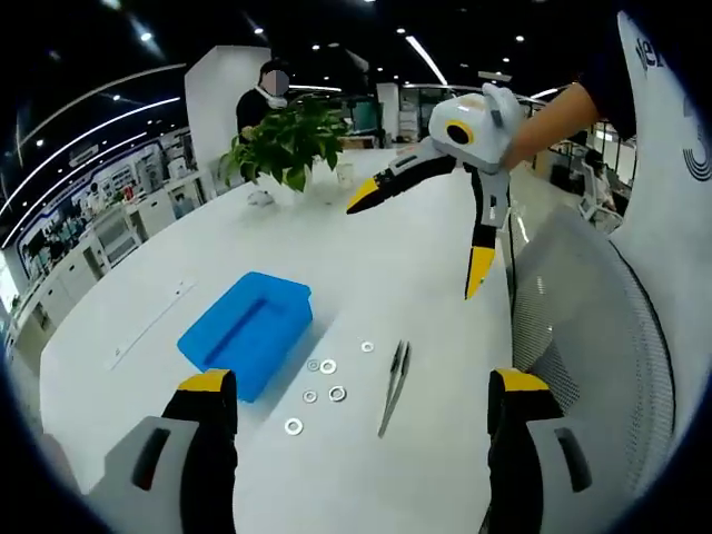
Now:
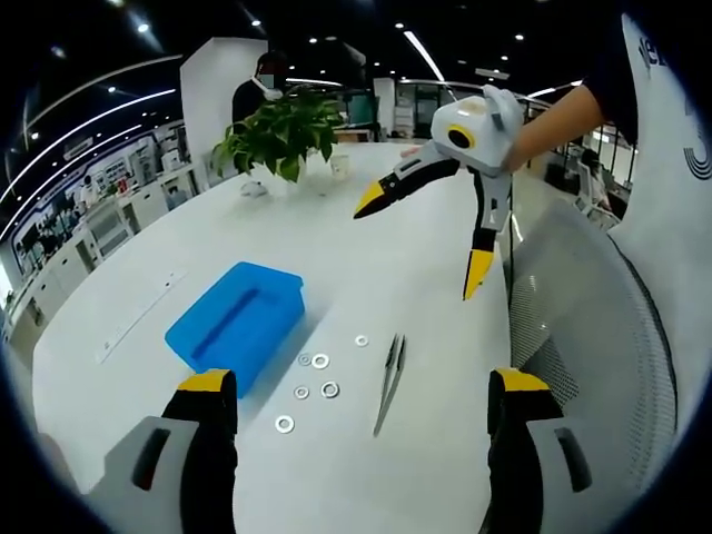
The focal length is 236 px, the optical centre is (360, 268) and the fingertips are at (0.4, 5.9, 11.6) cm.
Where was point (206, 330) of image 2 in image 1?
[217, 338]
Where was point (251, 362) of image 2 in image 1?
[261, 368]
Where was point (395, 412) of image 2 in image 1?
[400, 414]
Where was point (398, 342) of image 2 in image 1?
[403, 348]
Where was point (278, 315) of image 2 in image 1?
[286, 323]
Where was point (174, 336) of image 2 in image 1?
[186, 343]
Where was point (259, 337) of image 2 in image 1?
[269, 345]
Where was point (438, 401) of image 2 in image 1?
[441, 404]
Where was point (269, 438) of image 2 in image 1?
[279, 440]
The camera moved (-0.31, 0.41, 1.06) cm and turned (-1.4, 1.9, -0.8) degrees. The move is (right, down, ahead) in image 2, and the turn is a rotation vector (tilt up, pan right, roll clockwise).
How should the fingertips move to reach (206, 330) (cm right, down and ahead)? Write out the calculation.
Same point in image 1: (217, 338)
Lens distortion: too large to triangulate
Depth by eye ≈ 26.5 cm
Right of the camera ≈ -21.1 cm
Down from the camera ≈ 8.5 cm
Offset = (right, down, depth) - fingertips = (-21.1, 8.5, 26.5) - (0.4, 5.9, 11.6) = (-21.5, 2.6, 14.9) cm
Is that point where the fingertips would close? no
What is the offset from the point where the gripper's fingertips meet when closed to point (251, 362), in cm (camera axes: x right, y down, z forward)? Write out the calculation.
Same point in image 1: (261, 368)
Lens distortion: too large to triangulate
Depth by eye ≈ 21.7 cm
Right of the camera ≈ -11.5 cm
Down from the camera ≈ 9.9 cm
Offset = (right, down, depth) - fingertips = (-11.5, 9.9, 21.7) - (0.4, 5.9, 11.6) = (-11.9, 4.0, 10.1) cm
Is that point where the fingertips would close? no
